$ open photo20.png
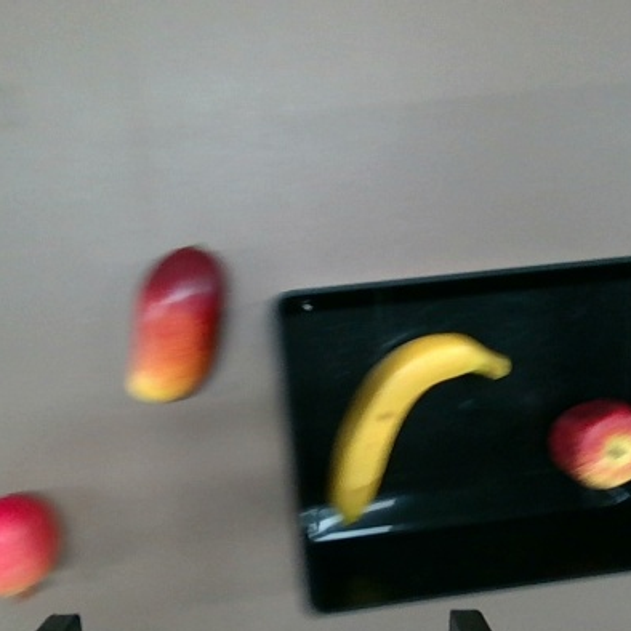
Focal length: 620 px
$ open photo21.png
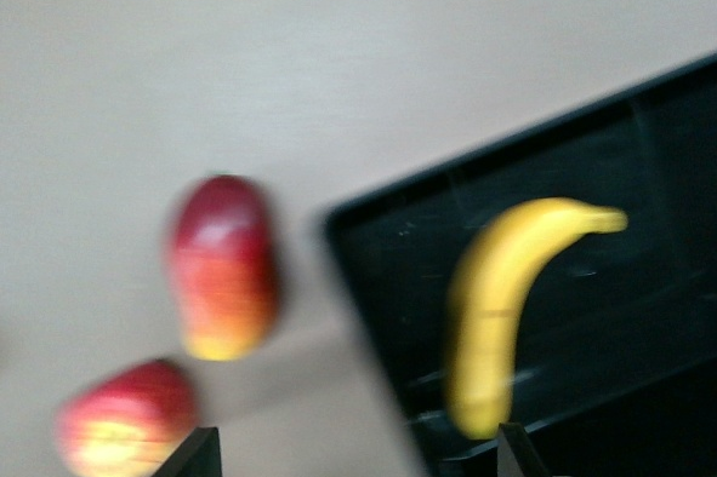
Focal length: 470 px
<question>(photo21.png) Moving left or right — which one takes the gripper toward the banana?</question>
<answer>Right.</answer>
